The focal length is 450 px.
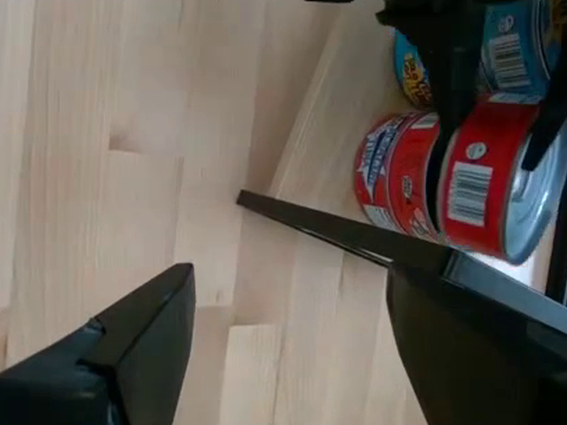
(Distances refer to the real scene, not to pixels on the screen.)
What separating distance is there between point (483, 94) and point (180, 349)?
0.732 feet

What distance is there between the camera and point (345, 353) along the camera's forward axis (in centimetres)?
38.8

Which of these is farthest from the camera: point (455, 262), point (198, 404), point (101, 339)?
point (198, 404)

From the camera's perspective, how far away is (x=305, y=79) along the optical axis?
332 millimetres

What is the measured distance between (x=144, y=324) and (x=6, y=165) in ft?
0.73

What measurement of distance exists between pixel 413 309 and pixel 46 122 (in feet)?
0.77

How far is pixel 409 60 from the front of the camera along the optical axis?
0.995 ft

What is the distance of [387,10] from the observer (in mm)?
207

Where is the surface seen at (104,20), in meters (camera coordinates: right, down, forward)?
(-0.107, -0.115, 0.258)

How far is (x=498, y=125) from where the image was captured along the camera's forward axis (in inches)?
8.91

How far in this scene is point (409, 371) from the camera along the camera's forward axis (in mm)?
98

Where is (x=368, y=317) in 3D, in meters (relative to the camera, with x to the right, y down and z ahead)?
(0.072, 0.091, 0.396)

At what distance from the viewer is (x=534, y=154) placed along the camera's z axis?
210 mm

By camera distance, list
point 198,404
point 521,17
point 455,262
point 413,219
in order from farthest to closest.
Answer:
1. point 198,404
2. point 413,219
3. point 521,17
4. point 455,262

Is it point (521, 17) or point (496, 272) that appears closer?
point (496, 272)

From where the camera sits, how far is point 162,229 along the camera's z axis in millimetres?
292

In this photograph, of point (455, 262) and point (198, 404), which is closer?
point (455, 262)

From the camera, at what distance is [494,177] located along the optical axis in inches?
8.88

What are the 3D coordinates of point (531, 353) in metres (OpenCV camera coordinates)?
(0.035, 0.020, 0.066)

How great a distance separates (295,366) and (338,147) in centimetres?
17.9

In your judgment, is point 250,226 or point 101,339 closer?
point 101,339

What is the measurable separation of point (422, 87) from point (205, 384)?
256mm

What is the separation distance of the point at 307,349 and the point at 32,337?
0.20 meters
